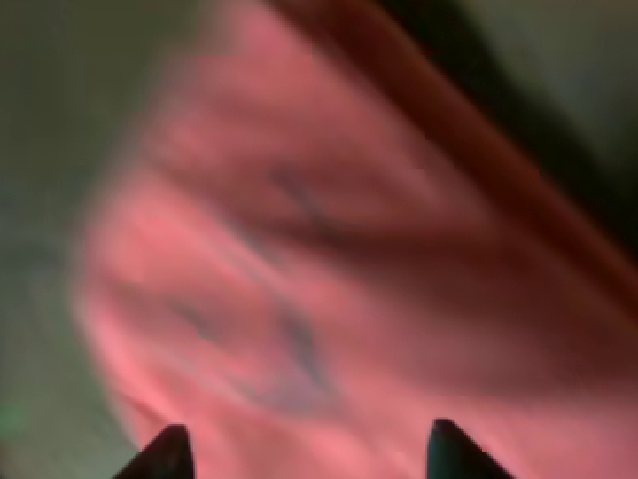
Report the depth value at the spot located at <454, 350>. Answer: Around 7.7 inches.
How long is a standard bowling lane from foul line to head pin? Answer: It is 60 feet, or about 18.3 metres, long.
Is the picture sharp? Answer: No, it's very blurry.
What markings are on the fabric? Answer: It has blurry, dark greyish marks on it.
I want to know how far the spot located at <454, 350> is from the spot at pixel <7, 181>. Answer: Around 9.9 inches.
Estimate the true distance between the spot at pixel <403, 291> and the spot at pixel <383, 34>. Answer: Around 3.4 inches.
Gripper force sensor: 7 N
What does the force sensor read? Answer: 7 N
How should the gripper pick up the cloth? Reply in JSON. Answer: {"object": "cloth", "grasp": "pinch a raised fold or edge", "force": "gentle", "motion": "lift slowly"}
